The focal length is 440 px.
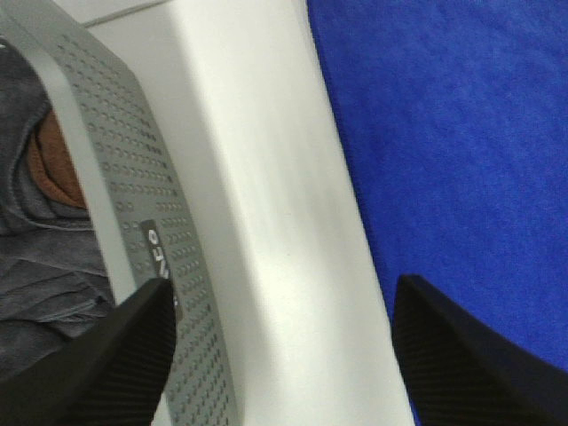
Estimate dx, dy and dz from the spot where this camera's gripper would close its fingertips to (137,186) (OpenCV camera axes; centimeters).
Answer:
(-7.6, -3.5, 10.9)

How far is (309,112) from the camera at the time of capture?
0.347m

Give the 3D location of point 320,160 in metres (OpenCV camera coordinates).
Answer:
(0.030, -0.026, 0.345)

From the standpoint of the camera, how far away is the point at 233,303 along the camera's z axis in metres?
0.347

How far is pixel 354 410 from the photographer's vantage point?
337mm

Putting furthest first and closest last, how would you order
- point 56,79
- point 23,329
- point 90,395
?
point 23,329 > point 56,79 > point 90,395

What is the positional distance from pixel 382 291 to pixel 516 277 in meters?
0.099

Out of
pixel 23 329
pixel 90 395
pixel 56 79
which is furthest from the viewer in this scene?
pixel 23 329

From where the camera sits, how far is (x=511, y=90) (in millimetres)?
333

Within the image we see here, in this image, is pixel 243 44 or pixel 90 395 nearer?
pixel 90 395

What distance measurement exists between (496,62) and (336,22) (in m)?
0.125

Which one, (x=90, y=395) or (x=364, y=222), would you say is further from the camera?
(x=364, y=222)

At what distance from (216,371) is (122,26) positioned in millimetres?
276

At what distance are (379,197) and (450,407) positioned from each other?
25.7 centimetres

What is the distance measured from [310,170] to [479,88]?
0.142 metres

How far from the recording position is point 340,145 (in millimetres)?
344

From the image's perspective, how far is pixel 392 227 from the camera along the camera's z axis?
336 mm

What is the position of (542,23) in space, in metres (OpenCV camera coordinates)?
(0.196, -0.128, 0.332)

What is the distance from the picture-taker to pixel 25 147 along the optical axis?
0.306 m

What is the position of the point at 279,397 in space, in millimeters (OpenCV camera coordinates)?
(-2, 158, 342)

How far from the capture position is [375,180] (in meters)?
0.339

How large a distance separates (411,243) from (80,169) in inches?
9.60

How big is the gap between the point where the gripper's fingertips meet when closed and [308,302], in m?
0.229

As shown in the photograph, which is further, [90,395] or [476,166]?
[476,166]

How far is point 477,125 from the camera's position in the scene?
334 mm

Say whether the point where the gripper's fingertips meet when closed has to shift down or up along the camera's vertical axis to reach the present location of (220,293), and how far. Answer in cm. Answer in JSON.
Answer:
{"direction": "down", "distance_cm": 4.7}

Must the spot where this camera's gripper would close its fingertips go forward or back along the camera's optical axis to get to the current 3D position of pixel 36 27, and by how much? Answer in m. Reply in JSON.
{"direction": "forward", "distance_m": 0.062}
